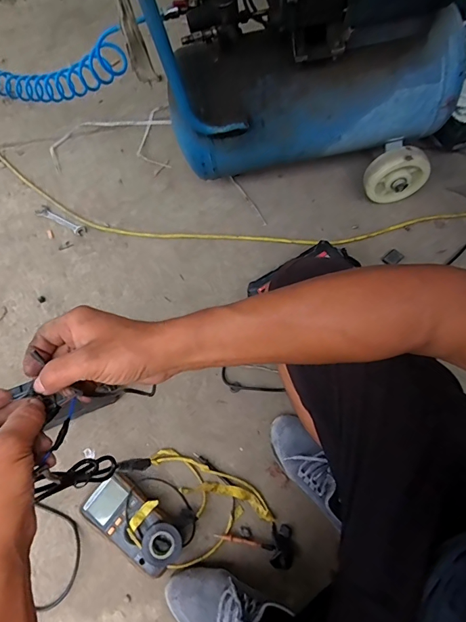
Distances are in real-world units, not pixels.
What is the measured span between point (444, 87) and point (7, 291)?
930 millimetres

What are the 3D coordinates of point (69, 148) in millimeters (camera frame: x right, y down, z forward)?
(-418, -416, 997)

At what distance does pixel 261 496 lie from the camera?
0.68 metres

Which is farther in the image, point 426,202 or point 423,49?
point 426,202

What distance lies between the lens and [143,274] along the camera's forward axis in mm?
869

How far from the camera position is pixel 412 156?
731 millimetres

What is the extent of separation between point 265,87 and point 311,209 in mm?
276

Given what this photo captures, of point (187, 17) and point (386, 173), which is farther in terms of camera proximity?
point (386, 173)

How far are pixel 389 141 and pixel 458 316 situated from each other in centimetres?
57.0

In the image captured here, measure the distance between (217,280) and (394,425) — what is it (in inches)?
20.85

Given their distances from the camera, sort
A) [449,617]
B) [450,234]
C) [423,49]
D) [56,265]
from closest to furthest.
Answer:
1. [449,617]
2. [423,49]
3. [450,234]
4. [56,265]

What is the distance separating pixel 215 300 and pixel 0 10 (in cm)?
115.5

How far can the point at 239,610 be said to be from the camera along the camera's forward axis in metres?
0.55

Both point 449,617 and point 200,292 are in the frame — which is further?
point 200,292

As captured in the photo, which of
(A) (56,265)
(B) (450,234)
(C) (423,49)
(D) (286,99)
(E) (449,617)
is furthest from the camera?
(A) (56,265)

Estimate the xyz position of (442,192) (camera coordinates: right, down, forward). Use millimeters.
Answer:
(425, -241, 792)

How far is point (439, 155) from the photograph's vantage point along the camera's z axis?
0.76m

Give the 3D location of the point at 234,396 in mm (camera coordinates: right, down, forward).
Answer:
(3, 166, 757)

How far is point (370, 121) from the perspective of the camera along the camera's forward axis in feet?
2.37

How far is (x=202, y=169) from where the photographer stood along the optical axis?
2.636 ft

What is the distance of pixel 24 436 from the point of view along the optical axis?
281mm

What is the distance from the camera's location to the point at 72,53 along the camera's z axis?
3.573 ft

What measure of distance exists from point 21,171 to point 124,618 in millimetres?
976
